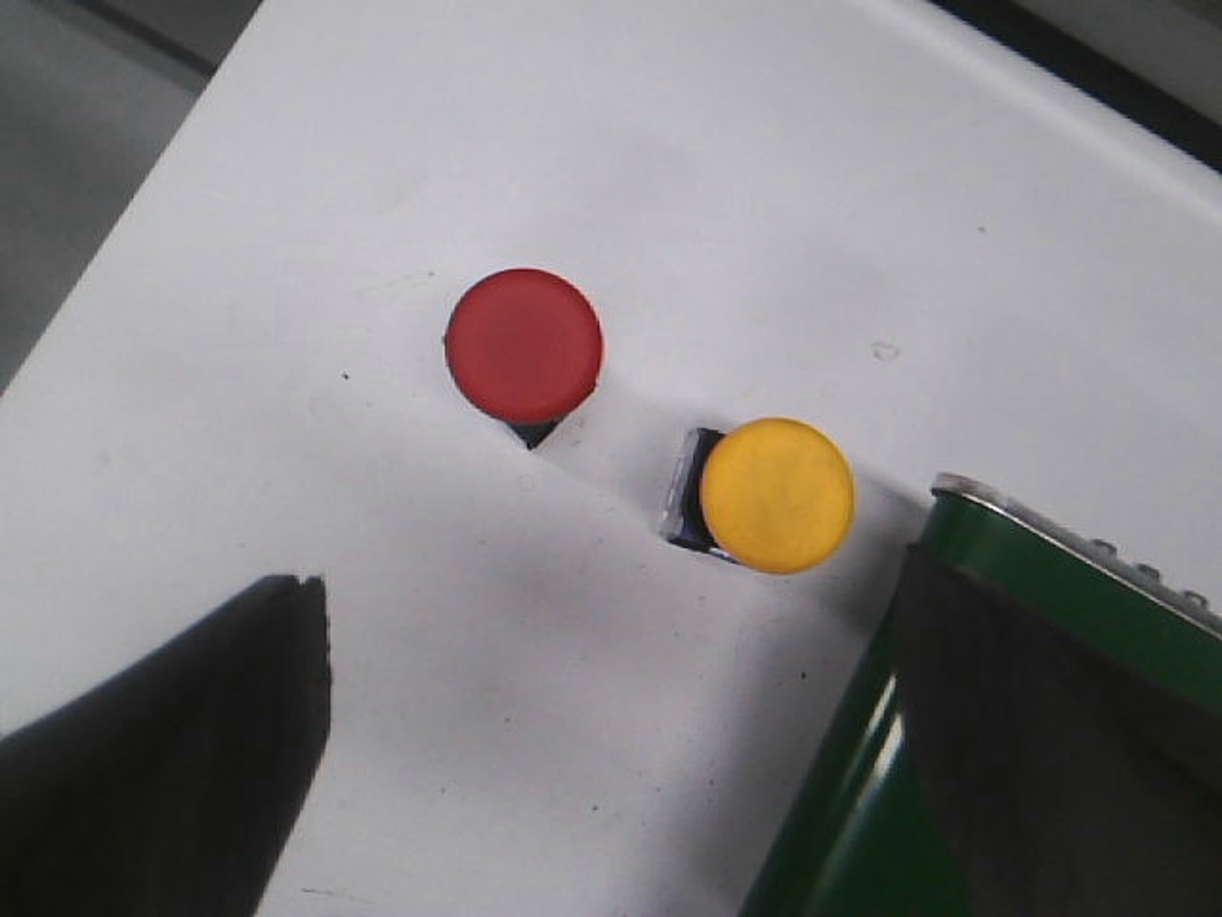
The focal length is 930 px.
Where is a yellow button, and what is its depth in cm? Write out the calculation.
Pixel: (778, 478)
Edges: (777, 419), (777, 572)
Span in pixels = 572 - 419 = 153 px
Real span: about 3.8 cm
Distance from the camera = focal length * real span / span in pixels = 930 * 3.8 / 153 = 23.1 cm
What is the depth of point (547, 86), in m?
0.310
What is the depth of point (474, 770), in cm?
28.6
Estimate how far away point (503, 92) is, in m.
0.308
